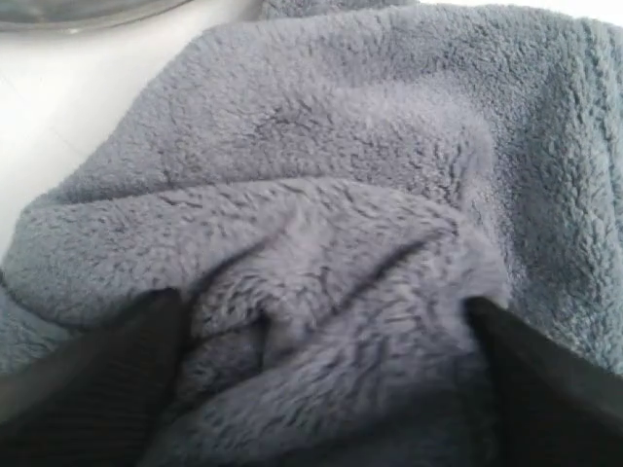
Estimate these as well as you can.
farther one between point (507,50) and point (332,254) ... point (507,50)
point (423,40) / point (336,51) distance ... 2.6 centimeters
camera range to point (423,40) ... 14.3 centimeters
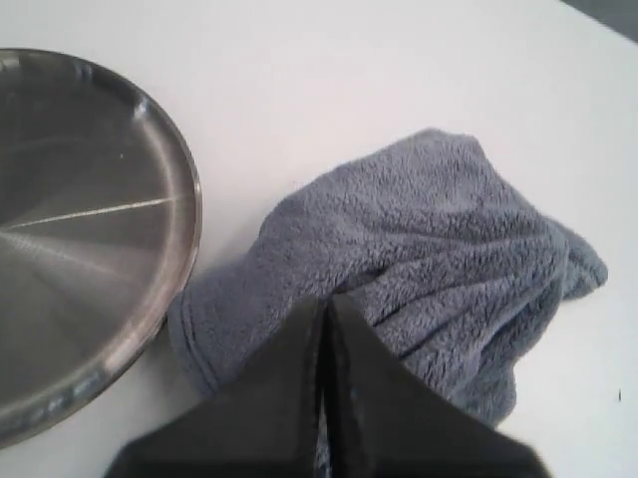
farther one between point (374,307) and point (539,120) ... point (539,120)
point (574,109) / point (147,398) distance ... 38.9 centimeters
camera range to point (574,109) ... 41.2 centimeters
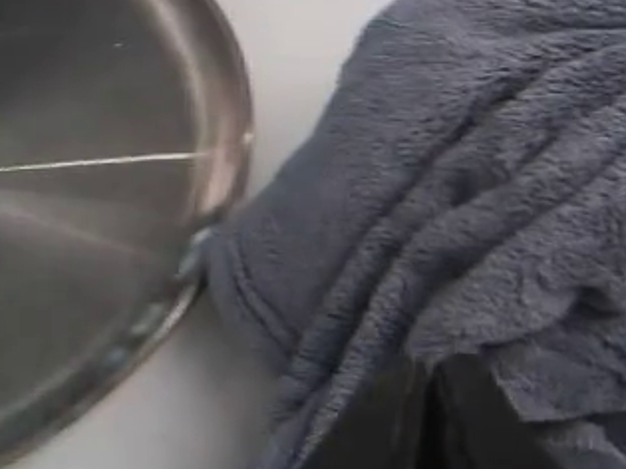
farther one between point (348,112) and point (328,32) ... point (328,32)
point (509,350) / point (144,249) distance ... 17.1 centimeters
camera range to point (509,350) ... 23.7 centimeters
